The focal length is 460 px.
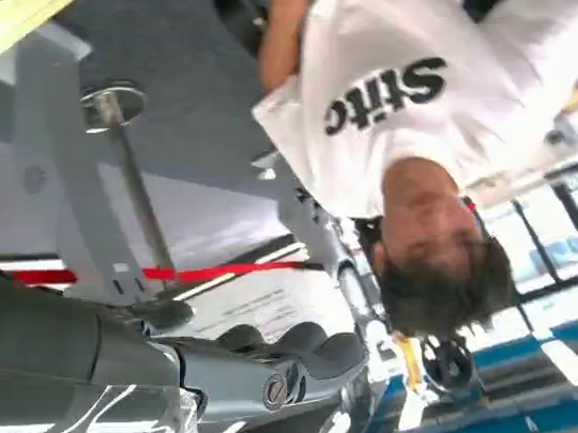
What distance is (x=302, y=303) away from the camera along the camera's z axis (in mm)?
5930

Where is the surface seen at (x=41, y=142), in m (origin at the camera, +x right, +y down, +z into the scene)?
(-0.741, -0.221, 1.316)

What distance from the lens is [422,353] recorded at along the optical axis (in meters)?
1.794

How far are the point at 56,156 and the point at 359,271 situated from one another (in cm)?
112.2

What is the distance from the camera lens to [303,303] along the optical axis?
19.460 ft

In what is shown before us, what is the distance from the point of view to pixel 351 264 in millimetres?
1773

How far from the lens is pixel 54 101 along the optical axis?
138.2 centimetres

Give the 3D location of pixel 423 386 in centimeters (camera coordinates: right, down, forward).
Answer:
(49.9, 64.0, 179.1)

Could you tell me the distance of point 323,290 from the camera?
5.867 metres

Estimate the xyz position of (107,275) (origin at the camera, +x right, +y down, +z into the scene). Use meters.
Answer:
(-0.501, 0.162, 1.235)

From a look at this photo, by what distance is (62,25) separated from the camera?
57.24 inches

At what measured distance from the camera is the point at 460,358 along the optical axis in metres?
1.821

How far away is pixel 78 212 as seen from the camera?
4.170 ft
